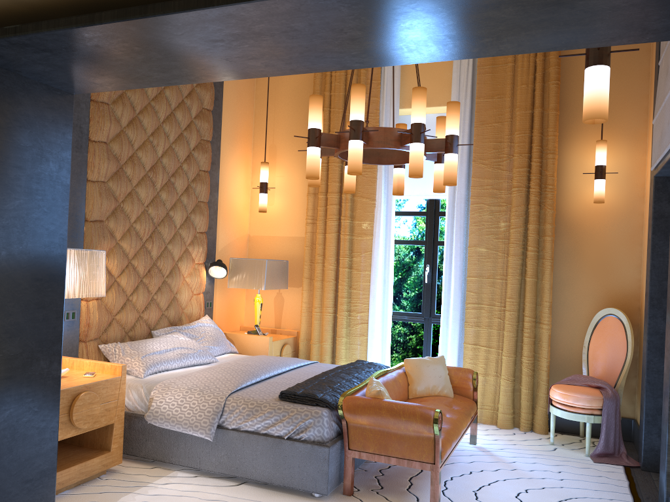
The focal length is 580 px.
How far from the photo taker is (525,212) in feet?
17.0

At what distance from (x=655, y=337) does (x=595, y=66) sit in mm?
2813

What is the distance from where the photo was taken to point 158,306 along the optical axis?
4942mm

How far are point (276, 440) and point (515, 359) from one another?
2589 millimetres

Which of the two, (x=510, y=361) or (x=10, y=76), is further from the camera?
(x=510, y=361)

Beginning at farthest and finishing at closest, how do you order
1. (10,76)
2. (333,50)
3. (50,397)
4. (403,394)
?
(403,394) → (50,397) → (10,76) → (333,50)

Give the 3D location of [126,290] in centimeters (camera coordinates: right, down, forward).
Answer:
(-165, 22, 460)

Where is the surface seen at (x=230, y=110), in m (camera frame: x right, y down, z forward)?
(-1.08, -1.59, 6.02)

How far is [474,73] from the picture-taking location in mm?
5504

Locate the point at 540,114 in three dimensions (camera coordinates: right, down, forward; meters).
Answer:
(1.82, -1.32, 5.14)

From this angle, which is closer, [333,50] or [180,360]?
[333,50]

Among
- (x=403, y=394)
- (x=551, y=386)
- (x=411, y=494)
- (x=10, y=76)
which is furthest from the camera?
(x=551, y=386)

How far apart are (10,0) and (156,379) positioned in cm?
284

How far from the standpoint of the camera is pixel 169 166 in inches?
197

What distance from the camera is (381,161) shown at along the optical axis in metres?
4.19

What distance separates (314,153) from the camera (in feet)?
12.1

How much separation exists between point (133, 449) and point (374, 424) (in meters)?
1.68

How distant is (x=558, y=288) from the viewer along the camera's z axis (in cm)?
524

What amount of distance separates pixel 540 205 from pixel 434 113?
4.93 feet

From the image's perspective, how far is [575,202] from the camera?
5.20m

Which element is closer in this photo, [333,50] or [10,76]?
[333,50]

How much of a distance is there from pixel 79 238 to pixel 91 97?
3.38 feet

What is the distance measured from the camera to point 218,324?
235 inches
